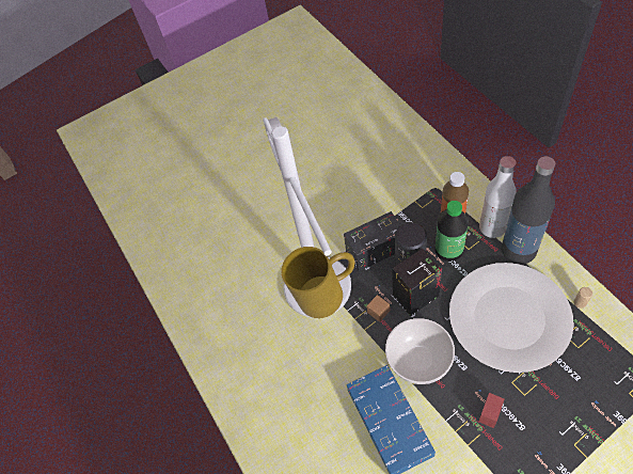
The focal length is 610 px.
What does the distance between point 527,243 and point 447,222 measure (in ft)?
0.564

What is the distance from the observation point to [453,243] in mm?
1287

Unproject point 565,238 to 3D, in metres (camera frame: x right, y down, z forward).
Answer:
(0.862, 0.006, 2.119)

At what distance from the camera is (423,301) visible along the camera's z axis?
1.272 metres

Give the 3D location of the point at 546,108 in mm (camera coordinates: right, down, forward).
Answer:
(833, -467, 2217)

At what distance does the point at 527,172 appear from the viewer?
7.494ft

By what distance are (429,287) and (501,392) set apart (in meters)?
0.242

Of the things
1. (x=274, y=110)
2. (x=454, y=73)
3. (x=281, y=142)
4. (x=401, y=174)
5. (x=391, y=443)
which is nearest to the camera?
(x=281, y=142)

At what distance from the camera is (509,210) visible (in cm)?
129.0

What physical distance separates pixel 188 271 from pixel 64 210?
1.267 metres

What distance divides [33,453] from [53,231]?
85.6 centimetres

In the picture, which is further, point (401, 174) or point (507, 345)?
point (401, 174)

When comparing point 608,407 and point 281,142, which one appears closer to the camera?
point 281,142

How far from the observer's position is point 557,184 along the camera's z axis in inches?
88.24

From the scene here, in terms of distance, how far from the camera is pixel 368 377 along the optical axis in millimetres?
1193

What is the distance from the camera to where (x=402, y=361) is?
1235mm

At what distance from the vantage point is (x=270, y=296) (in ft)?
4.446
